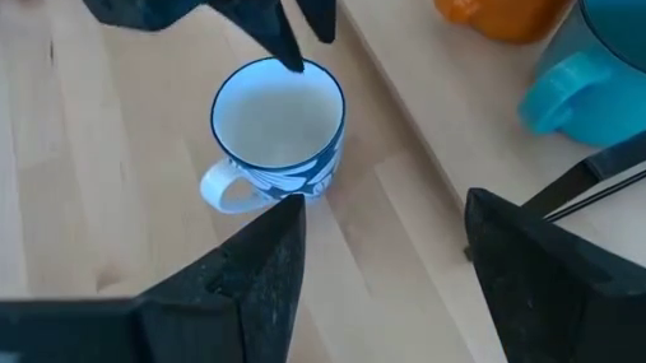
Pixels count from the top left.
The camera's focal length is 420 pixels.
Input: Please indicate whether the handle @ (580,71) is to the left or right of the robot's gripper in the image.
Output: Right.
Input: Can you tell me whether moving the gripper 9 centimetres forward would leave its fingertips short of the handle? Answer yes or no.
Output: Yes.
